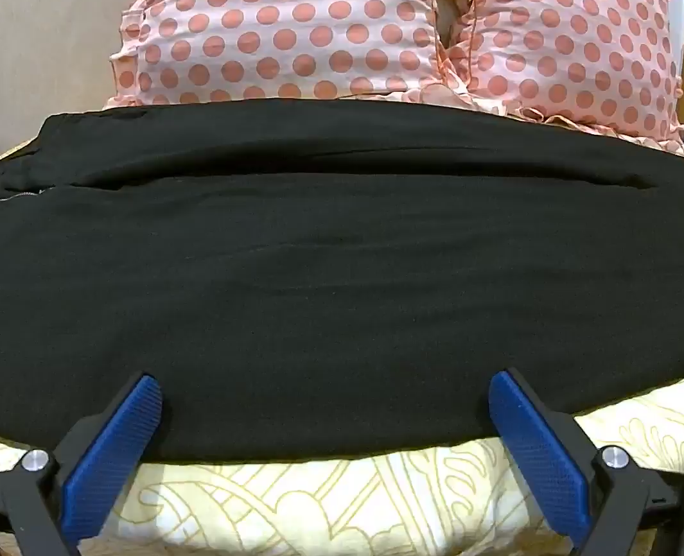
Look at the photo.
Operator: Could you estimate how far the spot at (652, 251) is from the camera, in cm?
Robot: 18.2cm
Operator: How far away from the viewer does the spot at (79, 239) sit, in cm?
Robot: 18.0cm
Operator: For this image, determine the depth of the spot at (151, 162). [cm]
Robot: 24.0cm
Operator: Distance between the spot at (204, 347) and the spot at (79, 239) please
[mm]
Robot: 119mm
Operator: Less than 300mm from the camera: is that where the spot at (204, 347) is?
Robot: yes
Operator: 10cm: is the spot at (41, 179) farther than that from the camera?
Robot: yes
